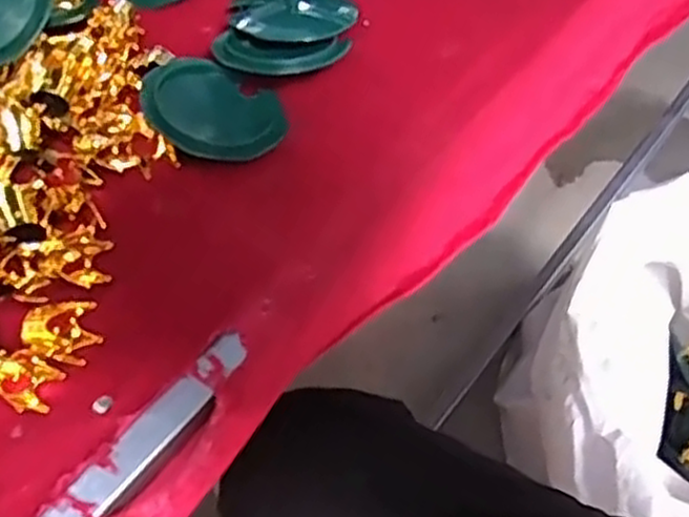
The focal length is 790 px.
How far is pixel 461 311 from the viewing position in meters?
1.23

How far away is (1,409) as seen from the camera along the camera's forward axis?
34.5 cm

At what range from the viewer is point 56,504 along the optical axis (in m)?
0.32

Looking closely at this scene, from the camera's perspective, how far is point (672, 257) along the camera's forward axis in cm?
80.6

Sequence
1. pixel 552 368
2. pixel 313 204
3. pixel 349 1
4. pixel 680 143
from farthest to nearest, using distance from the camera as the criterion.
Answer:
pixel 680 143 > pixel 552 368 > pixel 349 1 > pixel 313 204

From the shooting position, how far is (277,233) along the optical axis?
0.40 meters

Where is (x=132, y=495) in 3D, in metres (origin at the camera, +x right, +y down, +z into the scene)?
(-0.089, 0.099, 0.333)

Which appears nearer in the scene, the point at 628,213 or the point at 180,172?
the point at 180,172

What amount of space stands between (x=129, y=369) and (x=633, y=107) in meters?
1.38

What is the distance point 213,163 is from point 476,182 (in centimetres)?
17.2

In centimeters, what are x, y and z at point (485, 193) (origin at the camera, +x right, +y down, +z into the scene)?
(9.3, -4.2, 52.0)

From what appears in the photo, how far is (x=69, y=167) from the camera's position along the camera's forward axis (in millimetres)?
410

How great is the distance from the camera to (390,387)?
3.936 feet

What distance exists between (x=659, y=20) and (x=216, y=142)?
390mm

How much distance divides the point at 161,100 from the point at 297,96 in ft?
0.25

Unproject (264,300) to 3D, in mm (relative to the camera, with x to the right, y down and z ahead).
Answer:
(-38, 20, 381)

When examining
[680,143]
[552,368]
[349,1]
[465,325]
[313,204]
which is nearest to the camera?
[313,204]

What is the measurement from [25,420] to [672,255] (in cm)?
66.4

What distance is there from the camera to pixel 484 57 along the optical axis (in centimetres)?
47.7

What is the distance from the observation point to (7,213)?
1.282ft
